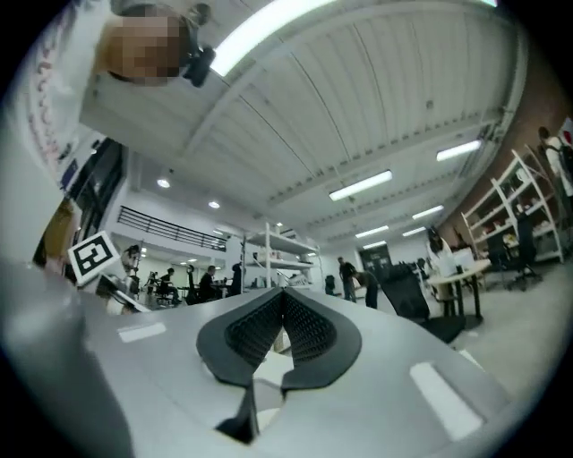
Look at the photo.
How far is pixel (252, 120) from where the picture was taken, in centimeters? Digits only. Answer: 132
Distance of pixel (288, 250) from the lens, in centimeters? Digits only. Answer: 266
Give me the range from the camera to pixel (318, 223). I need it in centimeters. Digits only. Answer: 372
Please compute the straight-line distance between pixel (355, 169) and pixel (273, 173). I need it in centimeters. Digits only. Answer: 128
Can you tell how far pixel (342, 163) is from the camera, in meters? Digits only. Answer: 1.93
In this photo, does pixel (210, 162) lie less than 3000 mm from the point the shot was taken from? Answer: yes
